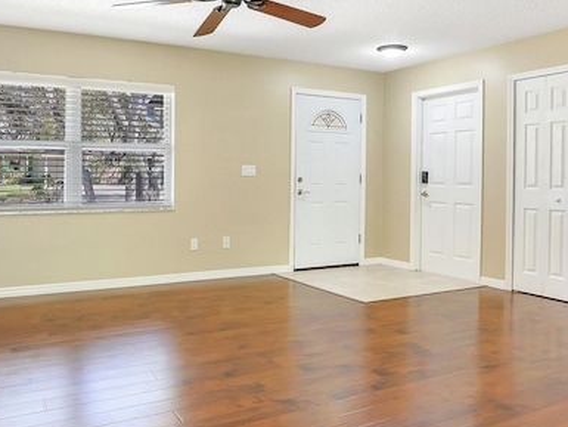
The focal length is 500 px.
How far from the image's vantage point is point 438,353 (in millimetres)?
3249

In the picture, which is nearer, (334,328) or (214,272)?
(334,328)

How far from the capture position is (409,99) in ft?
20.1

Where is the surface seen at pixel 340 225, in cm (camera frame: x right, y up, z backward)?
(66, -13, -618)

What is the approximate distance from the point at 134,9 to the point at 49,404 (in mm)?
2909

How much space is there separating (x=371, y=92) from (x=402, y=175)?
3.63 feet

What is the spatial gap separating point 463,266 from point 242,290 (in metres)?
2.43

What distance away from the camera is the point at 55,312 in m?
3.85

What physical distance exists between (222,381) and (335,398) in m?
0.59

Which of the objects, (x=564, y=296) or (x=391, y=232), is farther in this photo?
(x=391, y=232)

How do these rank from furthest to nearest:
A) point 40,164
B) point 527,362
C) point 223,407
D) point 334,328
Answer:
point 40,164 > point 334,328 > point 527,362 > point 223,407

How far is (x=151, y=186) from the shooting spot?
4.97m

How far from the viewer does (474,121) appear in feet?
17.7

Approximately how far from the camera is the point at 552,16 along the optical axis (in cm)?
419

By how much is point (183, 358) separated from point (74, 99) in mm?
2779

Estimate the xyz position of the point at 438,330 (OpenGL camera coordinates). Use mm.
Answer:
(1089, -821, -3743)

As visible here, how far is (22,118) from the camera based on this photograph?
4271mm

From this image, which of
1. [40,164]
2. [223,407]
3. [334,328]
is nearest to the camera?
[223,407]

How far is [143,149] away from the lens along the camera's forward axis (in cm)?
489

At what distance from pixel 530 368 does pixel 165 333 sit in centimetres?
224

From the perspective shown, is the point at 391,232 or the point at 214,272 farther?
the point at 391,232

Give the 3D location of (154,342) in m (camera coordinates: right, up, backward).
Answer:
(-0.85, -0.83, -3.26)

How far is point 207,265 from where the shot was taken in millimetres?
5279
